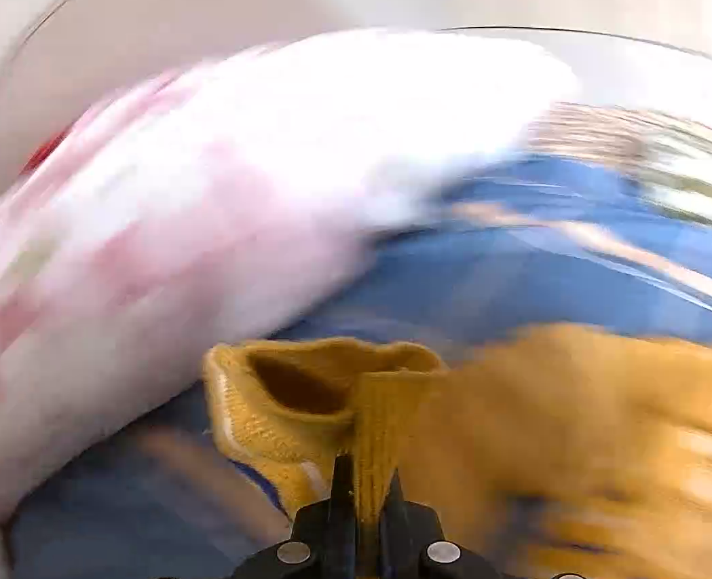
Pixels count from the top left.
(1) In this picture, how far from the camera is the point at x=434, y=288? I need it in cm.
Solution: 36.8cm
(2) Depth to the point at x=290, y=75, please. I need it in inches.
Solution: 12.9in
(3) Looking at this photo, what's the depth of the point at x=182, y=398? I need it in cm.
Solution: 31.1cm
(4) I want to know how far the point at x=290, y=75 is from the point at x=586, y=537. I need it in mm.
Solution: 389mm
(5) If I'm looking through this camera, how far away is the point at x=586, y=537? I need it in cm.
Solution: 14.8cm
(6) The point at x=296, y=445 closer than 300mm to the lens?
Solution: Yep
